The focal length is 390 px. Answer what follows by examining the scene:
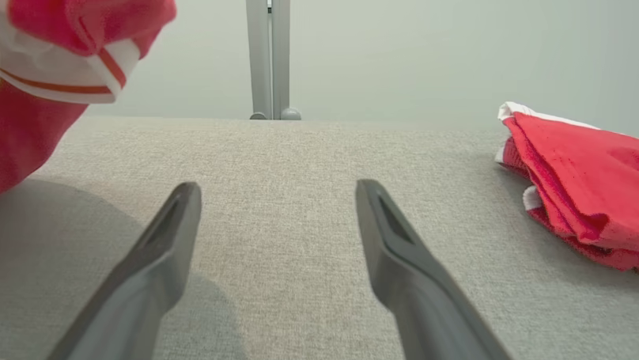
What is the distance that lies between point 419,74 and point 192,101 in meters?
0.425

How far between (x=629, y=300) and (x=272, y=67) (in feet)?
1.966

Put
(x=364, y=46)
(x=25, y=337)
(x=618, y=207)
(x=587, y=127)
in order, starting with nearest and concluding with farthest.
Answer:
(x=25, y=337)
(x=618, y=207)
(x=587, y=127)
(x=364, y=46)

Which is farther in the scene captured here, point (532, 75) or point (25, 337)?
point (532, 75)

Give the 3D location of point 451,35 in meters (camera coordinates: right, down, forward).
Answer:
(0.219, -0.244, 0.680)

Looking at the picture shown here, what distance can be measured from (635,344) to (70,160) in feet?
1.359

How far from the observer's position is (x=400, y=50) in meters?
0.694

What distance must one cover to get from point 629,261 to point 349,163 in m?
0.192

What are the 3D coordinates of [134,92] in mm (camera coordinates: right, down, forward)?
(-363, -170, 713)

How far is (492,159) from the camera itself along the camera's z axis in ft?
1.217

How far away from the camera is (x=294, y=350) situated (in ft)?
0.653

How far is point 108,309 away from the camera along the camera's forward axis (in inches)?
2.51

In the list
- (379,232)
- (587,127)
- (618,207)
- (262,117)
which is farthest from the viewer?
(262,117)

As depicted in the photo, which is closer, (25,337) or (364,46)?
(25,337)

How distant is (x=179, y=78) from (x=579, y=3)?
68.1cm

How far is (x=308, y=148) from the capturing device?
1.210 feet

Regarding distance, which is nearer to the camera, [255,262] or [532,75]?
[255,262]

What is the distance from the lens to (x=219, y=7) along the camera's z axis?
24.92 inches

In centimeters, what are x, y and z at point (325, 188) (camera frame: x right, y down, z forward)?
(0.4, 0.7, 31.1)

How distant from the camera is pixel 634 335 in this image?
8.94 inches

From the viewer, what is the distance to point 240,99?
0.728m

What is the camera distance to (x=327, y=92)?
73.9 centimetres

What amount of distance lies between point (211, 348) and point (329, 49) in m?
0.595
